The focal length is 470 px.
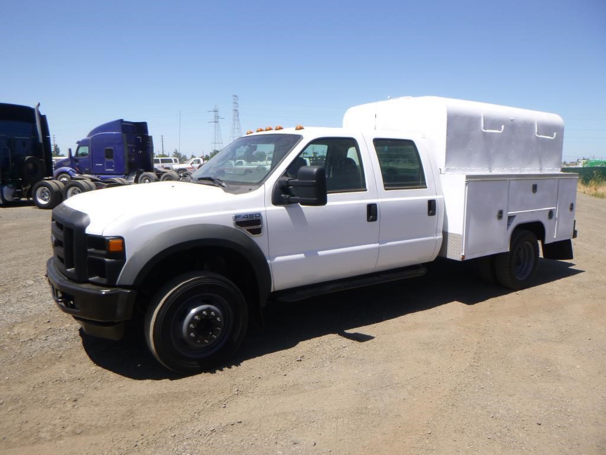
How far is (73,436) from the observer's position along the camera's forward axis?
302 centimetres

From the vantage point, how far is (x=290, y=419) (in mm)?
3230

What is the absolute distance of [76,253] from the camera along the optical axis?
140 inches

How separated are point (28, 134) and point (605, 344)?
57.9 feet

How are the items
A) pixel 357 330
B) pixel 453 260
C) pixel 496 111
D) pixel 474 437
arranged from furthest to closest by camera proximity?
pixel 453 260
pixel 496 111
pixel 357 330
pixel 474 437

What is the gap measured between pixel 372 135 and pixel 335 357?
235 centimetres

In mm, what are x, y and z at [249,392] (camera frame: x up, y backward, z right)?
(-1268, -3594, -412)

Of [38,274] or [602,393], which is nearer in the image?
[602,393]

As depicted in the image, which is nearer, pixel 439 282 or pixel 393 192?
pixel 393 192

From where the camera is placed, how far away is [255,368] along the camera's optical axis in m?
3.99

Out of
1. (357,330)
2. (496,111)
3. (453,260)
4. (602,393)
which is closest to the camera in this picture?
(602,393)

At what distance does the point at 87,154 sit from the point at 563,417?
64.3 feet

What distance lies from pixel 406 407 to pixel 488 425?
56cm

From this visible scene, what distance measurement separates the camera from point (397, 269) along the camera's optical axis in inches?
215

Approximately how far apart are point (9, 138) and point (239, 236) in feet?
51.0

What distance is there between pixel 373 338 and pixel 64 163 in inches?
862

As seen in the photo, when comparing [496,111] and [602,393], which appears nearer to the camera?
[602,393]

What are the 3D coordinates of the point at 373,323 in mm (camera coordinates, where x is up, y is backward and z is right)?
(-1041, -5086, 764)

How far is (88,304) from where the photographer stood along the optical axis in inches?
138

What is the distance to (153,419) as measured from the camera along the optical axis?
3227 mm

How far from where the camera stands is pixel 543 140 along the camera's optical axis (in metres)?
6.74

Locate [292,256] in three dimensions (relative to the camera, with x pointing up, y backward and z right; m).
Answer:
(-0.27, -4.30, -0.10)

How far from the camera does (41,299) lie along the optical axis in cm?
548
